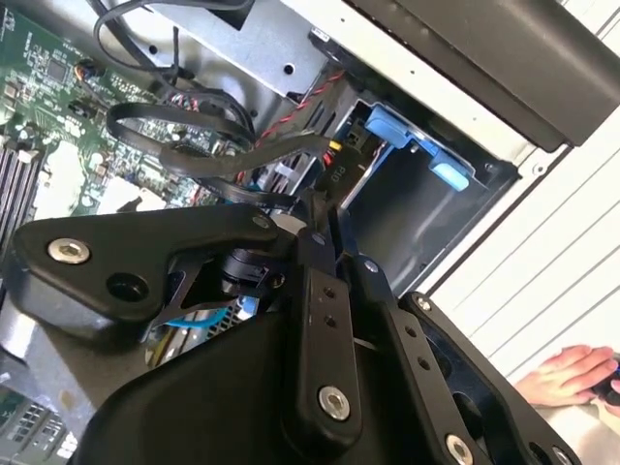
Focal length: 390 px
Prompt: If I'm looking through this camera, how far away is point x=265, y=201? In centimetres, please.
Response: ~15.3 centimetres.

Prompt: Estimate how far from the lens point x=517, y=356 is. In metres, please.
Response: ~0.407 metres.

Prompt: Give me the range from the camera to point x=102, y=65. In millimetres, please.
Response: ~266 millimetres.

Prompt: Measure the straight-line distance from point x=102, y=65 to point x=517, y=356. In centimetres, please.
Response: ~46.7 centimetres.

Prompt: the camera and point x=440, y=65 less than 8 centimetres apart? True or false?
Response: False.

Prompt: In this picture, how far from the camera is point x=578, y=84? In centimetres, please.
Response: ~12.7 centimetres.

